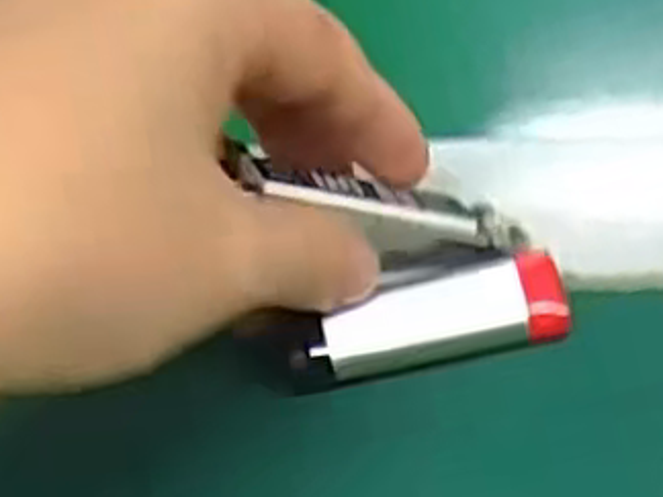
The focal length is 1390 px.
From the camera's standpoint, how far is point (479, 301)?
27.0 centimetres

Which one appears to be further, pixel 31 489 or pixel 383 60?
pixel 383 60

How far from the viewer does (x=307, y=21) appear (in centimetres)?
24.1

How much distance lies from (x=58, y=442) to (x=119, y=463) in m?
0.012

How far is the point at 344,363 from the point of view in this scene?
0.267 m

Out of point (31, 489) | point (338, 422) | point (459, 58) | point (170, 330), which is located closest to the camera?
point (170, 330)

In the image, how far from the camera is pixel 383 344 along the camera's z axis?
26.8 cm

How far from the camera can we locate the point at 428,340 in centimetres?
26.9

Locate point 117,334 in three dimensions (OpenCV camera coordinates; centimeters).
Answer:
(-3.0, 1.2, 19.7)

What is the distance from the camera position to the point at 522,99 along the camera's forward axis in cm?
95.0

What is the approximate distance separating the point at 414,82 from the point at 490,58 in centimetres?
5.4

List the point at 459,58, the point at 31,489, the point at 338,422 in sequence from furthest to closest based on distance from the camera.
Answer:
the point at 459,58 > the point at 338,422 > the point at 31,489

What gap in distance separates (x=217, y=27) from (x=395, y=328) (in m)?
0.077

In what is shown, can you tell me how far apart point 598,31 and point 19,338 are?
78.2 cm

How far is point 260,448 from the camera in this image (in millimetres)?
267

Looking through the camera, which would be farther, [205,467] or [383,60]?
[383,60]

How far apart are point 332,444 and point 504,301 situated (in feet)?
0.144

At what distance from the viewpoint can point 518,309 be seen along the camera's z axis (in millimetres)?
268

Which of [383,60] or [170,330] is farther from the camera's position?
[383,60]

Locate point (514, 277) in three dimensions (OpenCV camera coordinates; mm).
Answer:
(36, 6, 270)

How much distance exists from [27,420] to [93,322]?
0.063 m

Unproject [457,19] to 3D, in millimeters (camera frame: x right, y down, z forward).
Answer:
(84, -153, 932)

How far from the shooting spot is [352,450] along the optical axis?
0.894 ft
